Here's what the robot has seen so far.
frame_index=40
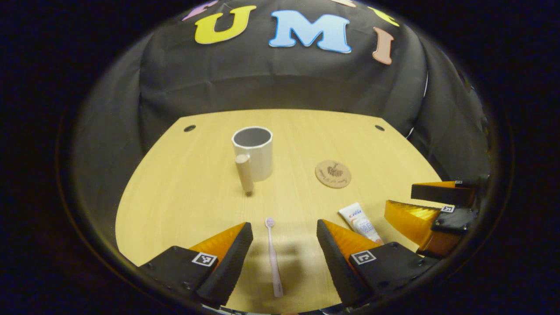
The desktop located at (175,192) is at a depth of 0.301 metres.
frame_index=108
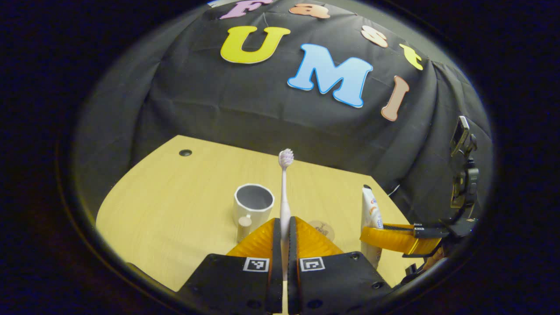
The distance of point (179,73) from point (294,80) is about 0.659 metres.
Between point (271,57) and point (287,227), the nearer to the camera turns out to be point (287,227).
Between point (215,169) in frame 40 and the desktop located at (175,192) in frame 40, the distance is 0.149 metres.
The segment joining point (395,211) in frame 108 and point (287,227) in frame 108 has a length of 0.767 metres.
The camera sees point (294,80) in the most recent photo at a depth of 0.556 metres.
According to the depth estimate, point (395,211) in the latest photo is 0.508 metres from the camera.
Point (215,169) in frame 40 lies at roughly 0.379 metres from the camera.
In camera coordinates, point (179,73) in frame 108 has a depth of 0.499 metres.
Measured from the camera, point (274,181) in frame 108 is 0.554 metres away.
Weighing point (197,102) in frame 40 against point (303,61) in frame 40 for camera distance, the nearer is point (303,61) in frame 40.
